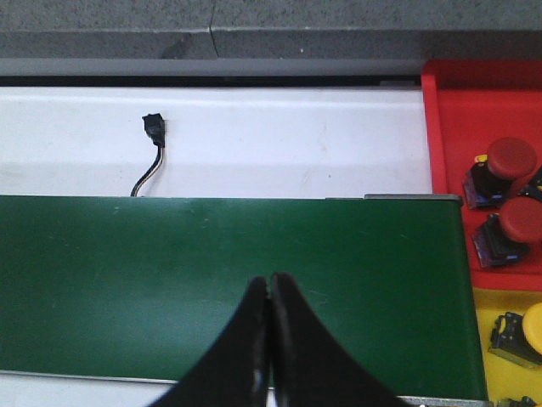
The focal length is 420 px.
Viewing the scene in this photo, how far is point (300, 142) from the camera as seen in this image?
460 millimetres

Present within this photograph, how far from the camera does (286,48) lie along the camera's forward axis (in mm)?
421

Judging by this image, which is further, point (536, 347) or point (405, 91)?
point (405, 91)

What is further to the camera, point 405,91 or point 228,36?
point 405,91

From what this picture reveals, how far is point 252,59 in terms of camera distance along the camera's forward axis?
46.2 cm

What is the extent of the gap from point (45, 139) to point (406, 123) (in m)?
0.414

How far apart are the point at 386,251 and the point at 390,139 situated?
164 mm

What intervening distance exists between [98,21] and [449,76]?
37.1 centimetres

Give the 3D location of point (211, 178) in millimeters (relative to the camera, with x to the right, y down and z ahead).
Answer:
(-65, -27, 452)

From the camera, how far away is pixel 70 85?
1.714ft

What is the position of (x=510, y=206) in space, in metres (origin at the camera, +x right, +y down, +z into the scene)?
(0.185, 0.002, 0.326)

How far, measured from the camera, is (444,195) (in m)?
0.343

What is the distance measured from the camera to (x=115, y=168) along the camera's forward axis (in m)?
0.468

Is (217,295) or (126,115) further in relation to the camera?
(126,115)

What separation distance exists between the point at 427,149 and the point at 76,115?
0.405m

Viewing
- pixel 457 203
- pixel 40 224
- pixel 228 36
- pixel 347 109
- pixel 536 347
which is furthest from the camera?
pixel 347 109

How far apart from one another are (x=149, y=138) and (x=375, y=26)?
0.269 m

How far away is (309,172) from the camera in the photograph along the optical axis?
444mm

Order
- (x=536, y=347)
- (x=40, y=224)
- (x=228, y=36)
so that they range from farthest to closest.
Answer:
(x=228, y=36)
(x=40, y=224)
(x=536, y=347)

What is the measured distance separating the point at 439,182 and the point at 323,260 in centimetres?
14.4

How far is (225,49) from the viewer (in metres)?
0.430

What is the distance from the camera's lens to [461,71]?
44.3 centimetres

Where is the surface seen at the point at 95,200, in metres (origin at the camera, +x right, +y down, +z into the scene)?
(-0.156, -0.002, 0.372)
